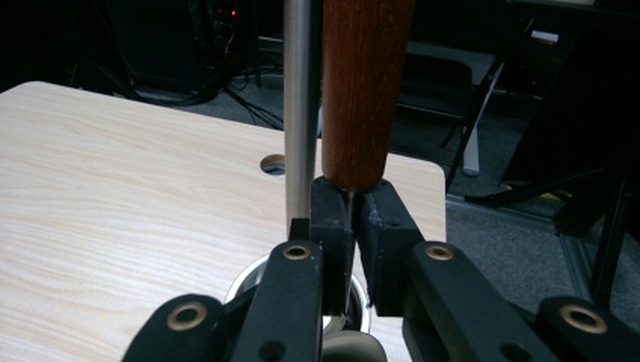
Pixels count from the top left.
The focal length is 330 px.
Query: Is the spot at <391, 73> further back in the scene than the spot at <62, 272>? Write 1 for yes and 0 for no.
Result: 0
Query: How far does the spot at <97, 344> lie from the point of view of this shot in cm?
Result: Around 30.1 cm
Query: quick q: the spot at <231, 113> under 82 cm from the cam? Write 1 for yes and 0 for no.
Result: 0
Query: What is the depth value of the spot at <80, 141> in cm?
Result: Around 51.1 cm
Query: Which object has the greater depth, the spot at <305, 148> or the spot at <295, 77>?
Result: The spot at <305, 148>
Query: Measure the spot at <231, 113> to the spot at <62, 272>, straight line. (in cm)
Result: Around 137.8 cm
